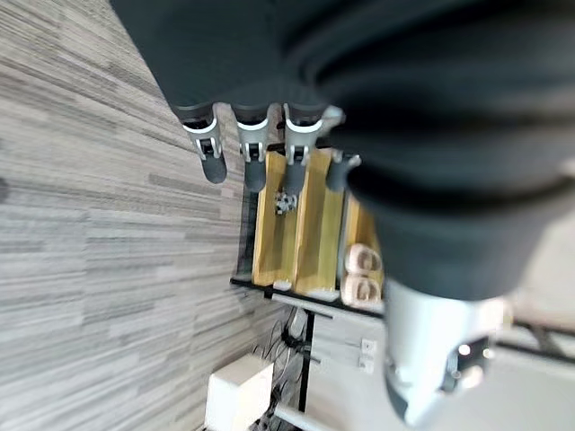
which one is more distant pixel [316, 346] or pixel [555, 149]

Pixel [316, 346]

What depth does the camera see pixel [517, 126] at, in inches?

~1.7 inches

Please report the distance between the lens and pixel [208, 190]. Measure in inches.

~33.5 inches

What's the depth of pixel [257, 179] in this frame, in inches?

~6.5 inches

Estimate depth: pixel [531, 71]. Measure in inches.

~1.5 inches

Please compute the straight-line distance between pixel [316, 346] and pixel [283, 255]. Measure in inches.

~36.7 inches

